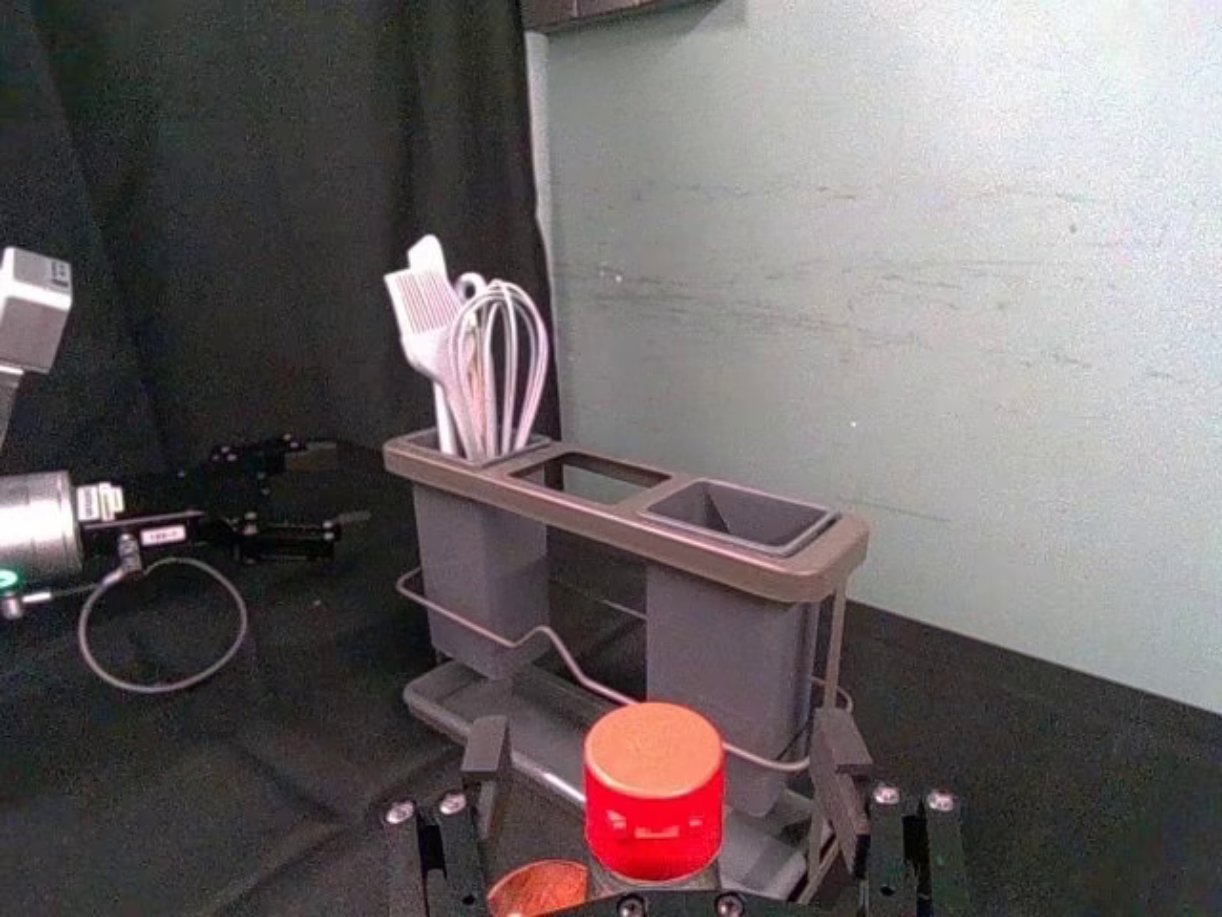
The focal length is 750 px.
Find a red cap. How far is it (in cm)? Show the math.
Location: (653, 788)
Opposite edges: (583, 791), (724, 791)
Span in pixels = 724 - 583 = 141 px
Actual span ≈ 2.8 cm
Depth = focal length × actual span / span in pixels = 750 × 2.8 / 141 = 14.9 cm
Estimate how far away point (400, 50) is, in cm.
86.8
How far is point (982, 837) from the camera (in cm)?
34.5
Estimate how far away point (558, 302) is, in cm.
103.6
